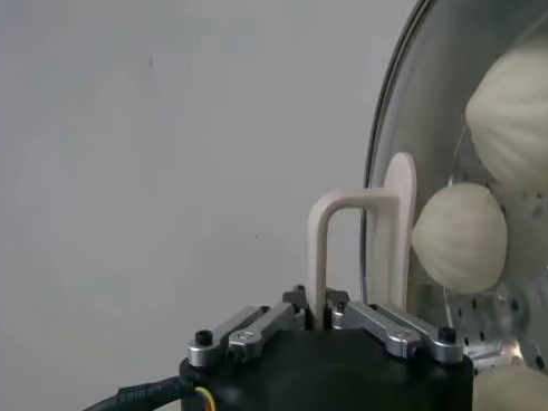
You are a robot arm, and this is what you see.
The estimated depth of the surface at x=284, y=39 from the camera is 47.1 centimeters.
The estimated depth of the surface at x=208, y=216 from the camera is 51.6 centimeters.
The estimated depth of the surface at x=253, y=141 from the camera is 49.8 centimeters.
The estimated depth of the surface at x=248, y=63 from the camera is 47.6 centimeters.
